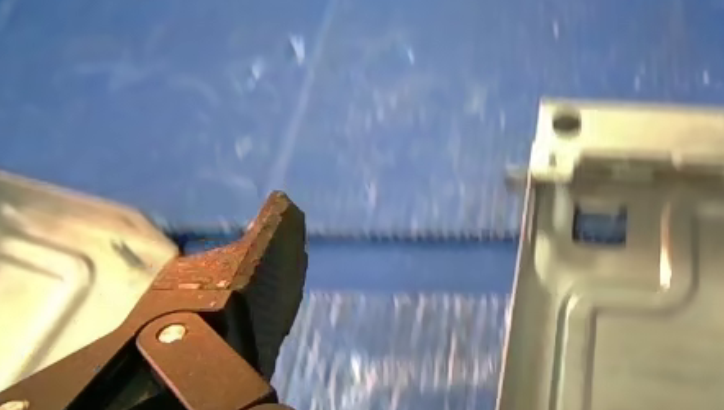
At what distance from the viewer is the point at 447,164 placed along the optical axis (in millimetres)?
256

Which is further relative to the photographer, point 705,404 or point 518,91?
point 518,91

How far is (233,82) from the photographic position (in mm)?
305

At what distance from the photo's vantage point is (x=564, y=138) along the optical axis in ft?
0.70

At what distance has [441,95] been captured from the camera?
0.28 meters

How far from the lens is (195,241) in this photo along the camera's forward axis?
264 millimetres

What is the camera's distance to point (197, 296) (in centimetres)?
11.7

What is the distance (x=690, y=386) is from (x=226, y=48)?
22.9 cm

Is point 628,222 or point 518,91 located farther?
point 518,91

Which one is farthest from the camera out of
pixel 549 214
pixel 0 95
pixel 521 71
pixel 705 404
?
pixel 0 95

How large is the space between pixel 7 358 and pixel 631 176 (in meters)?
0.21

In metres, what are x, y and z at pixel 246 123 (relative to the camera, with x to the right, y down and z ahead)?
(-0.044, -0.032, 0.290)

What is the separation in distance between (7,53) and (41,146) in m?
0.07

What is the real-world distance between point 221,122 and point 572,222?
0.15m

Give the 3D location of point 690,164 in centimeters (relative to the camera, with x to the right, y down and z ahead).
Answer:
(9.6, -1.2, 19.7)

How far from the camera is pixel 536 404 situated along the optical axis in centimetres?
19.9

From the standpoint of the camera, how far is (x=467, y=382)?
211 mm

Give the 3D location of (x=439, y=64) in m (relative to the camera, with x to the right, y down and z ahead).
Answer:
(0.032, -0.056, 0.284)

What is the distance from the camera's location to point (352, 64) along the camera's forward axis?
0.29 metres

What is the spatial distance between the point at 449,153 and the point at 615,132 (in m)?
0.07

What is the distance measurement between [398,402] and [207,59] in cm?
17.5

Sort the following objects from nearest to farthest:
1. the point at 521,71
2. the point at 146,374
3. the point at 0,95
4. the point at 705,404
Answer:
the point at 146,374
the point at 705,404
the point at 521,71
the point at 0,95
